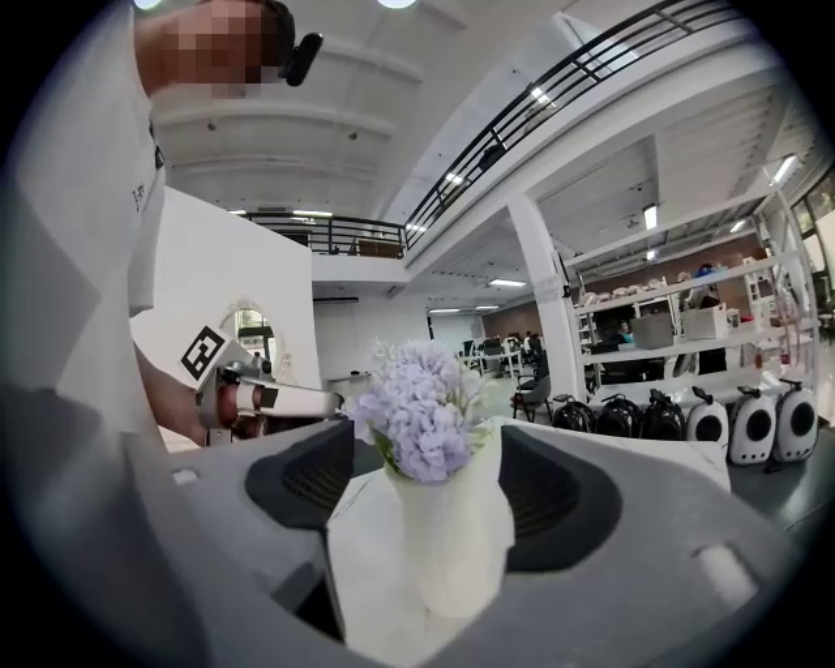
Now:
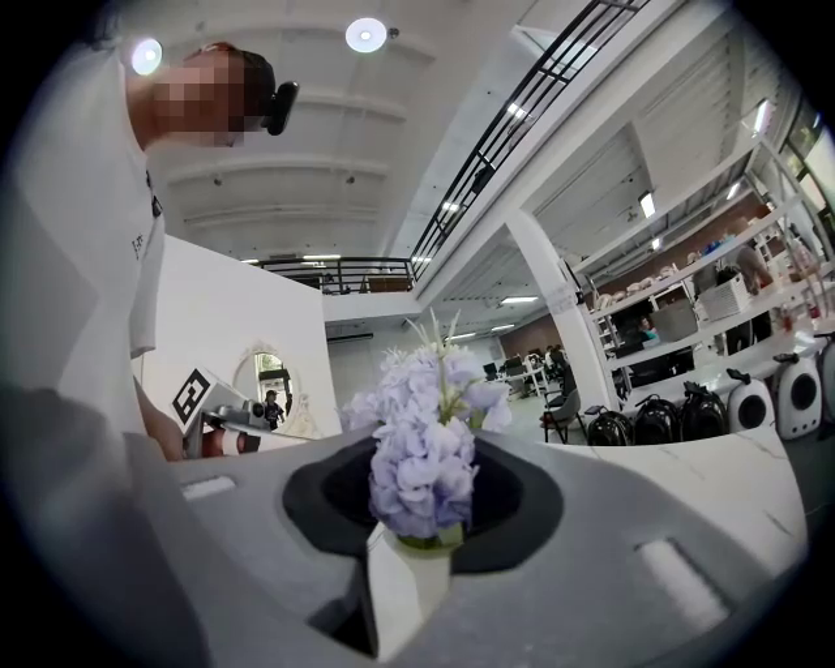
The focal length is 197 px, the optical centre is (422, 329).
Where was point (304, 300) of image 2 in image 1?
[294, 259]
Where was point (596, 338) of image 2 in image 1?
[575, 332]
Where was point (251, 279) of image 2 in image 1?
[240, 233]
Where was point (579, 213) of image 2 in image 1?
[582, 209]
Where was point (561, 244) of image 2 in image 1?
[558, 236]
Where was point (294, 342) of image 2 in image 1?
[280, 301]
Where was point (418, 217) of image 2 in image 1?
[418, 183]
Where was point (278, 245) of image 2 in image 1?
[268, 198]
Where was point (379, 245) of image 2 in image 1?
[373, 207]
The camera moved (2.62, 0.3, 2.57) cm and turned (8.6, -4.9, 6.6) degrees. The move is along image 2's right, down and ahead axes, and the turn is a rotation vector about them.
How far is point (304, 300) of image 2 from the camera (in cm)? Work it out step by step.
Match in image 1: (294, 259)
Lens distortion: too large to triangulate
Estimated depth: about 154.7 cm
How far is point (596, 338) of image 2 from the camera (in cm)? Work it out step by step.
Match in image 1: (575, 332)
Lens distortion: too large to triangulate
Estimated depth: about 127.9 cm
